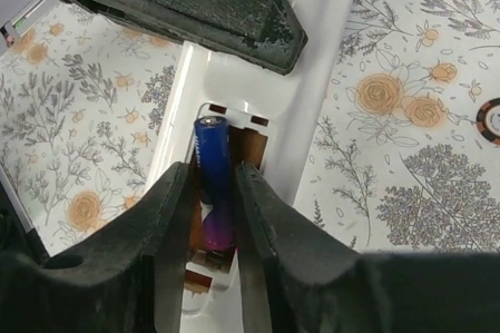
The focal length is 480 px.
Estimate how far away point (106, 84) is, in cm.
53.5
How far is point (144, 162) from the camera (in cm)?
47.9
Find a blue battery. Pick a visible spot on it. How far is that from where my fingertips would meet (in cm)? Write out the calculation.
Where the fingertips would meet: pixel (211, 172), depth ≈ 14.9 cm
Blue battery: pixel (211, 127), depth ≈ 13.9 cm
Forward = object depth − fingertip depth = 13.9 − 14.9 = -1.0 cm
Right of the fingertips ≈ 0.0 cm
Down from the fingertips ≈ -1.4 cm
Distance = √(forward² + right² + down²) = √((-1.0)² + 0.0² + (-1.4)²) = 1.7 cm
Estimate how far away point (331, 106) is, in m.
0.432
